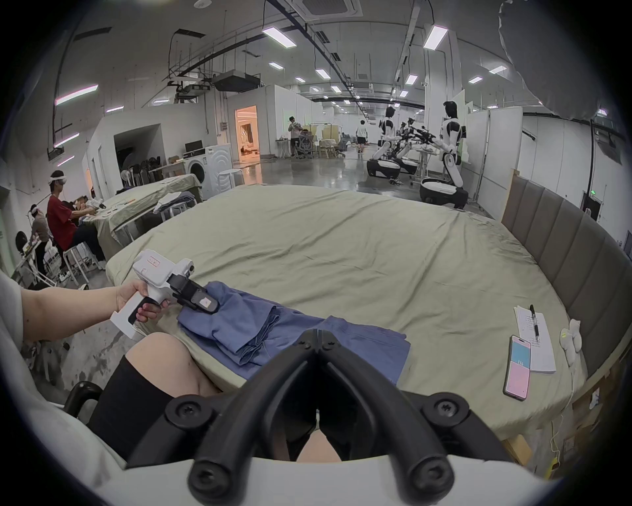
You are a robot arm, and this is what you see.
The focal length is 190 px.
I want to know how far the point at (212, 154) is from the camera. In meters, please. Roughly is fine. 2.30
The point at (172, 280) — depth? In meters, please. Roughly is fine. 0.34
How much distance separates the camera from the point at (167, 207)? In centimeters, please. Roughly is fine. 122
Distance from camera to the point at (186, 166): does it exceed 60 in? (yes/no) yes
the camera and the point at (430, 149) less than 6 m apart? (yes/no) yes
